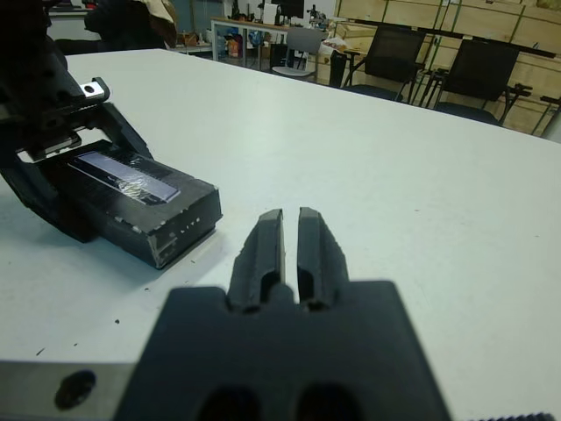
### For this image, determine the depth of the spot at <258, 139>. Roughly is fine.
Approximately 31cm.

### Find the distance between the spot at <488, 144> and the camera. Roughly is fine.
Somewhere near 38cm.

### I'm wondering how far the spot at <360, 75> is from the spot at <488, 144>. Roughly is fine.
About 236cm, straight-line.

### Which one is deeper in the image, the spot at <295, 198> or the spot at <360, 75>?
The spot at <360, 75>, it's more distant.

